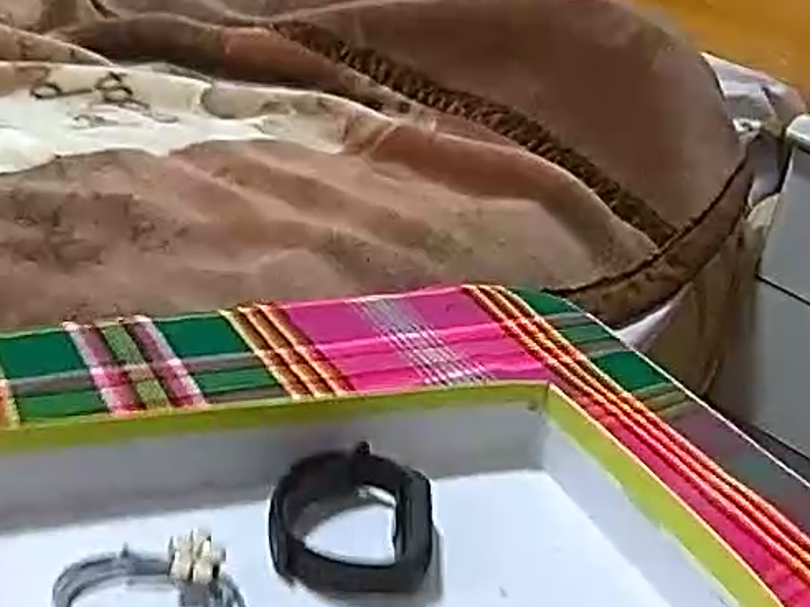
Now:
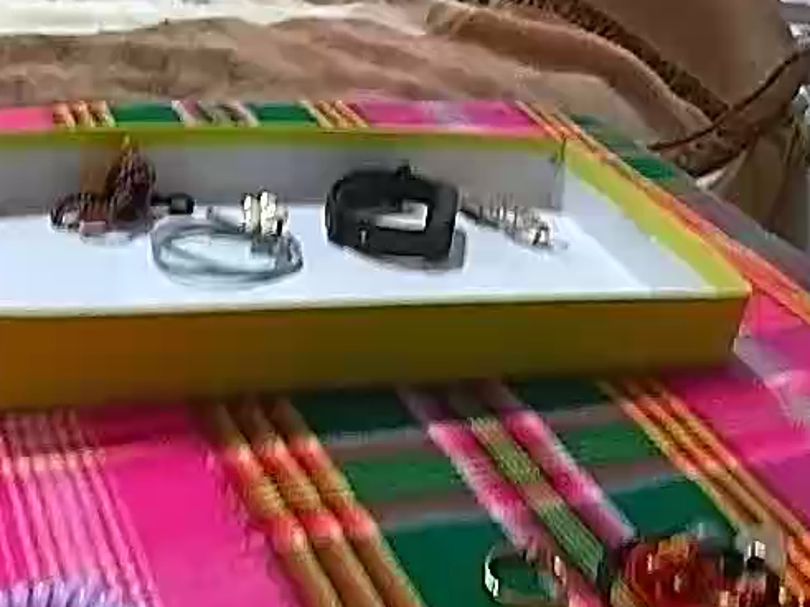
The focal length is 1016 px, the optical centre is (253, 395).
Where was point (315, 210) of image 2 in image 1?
[255, 515]
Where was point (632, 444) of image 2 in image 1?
out of view
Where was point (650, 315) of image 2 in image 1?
out of view
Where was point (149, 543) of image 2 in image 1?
out of view
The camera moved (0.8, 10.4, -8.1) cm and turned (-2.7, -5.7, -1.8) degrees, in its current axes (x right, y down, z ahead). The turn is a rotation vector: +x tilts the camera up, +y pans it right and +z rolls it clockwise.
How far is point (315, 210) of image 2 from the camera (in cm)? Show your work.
Match in image 1: (255, 515)
Lens distortion: small
With the camera's turn undone = (255, 515) rotated by (2.7, 5.7, 1.8) degrees = (353, 469)
Shift in y = 469 - 210 = 259 px
Pixels from centre = 469 - 395 = 74 px
Depth = (focal length × move down - pixels from centre × move ahead) / shift = (1016 × 10.4 - 74 × (-8.1)) / 259 = (10566.4 - (-599.4)) / 259 = 11165.8 / 259 = 43.1 cm
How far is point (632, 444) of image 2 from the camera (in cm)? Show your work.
Match in image 1: out of view, so can't triangulate
Estimated depth ≈ 31.8 cm
